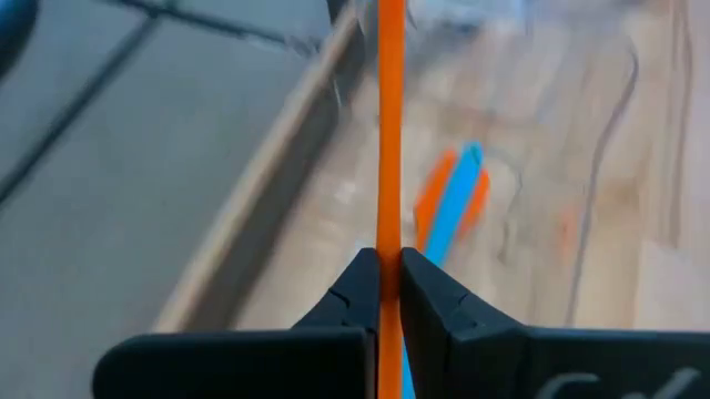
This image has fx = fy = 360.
Give me the depth of the spot at pixel <615, 112>. Roughly is fine. Reply in plain English.
The depth at the spot at pixel <615, 112> is 27 cm.
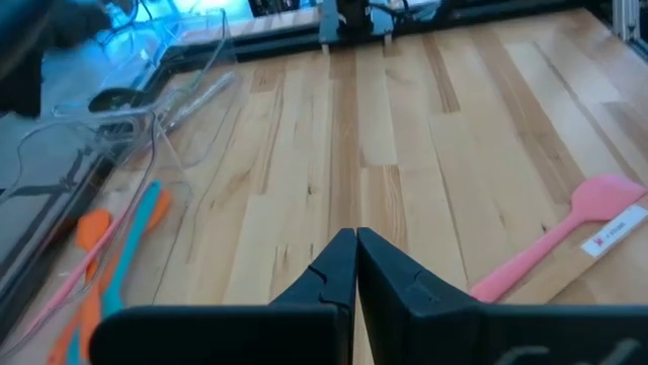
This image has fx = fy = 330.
Give me the depth of the spot at pixel <421, 144>. Roughly is fine. Reply in plain English.
The depth at the spot at pixel <421, 144> is 39 cm.
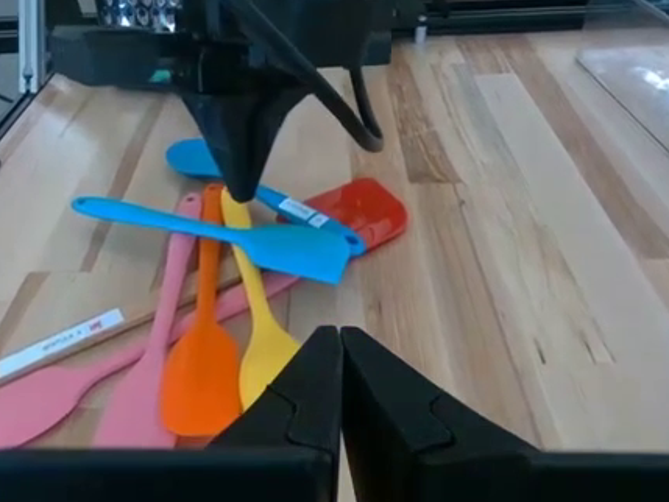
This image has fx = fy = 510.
Give me the depth of the spot at pixel <203, 7>. Roughly is fine. Reply in plain English.
The depth at the spot at pixel <203, 7> is 24 cm.
